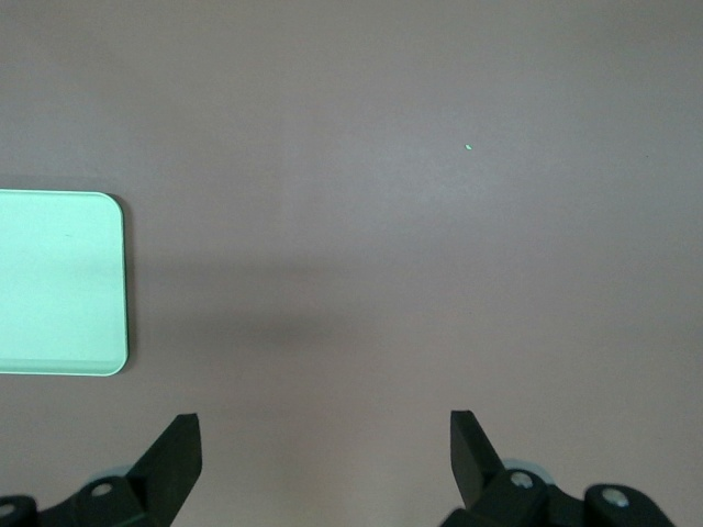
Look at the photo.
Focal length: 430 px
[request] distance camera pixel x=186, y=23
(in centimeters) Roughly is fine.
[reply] roughly 56 centimeters
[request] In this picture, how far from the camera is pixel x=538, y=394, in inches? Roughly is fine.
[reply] roughly 25 inches
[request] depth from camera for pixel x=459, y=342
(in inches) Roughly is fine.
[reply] roughly 24 inches
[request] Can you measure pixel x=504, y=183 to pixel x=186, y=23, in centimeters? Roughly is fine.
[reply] roughly 48 centimeters
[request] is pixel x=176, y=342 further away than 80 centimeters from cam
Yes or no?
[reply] no
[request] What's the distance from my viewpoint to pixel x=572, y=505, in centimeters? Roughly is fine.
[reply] roughly 10 centimeters
